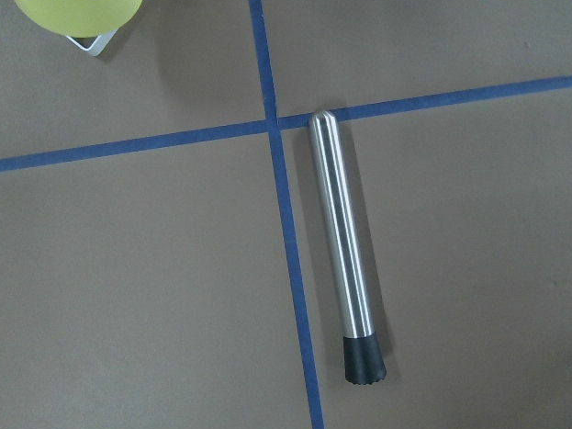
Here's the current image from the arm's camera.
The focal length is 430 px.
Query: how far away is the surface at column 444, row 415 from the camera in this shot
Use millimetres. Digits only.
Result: 352
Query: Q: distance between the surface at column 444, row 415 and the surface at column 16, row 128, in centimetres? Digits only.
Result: 41.8
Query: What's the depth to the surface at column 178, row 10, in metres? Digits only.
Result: 0.333
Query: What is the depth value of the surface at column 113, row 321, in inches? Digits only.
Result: 13.6
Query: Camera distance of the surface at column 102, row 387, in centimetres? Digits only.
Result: 34.9
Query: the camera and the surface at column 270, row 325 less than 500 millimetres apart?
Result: Yep.
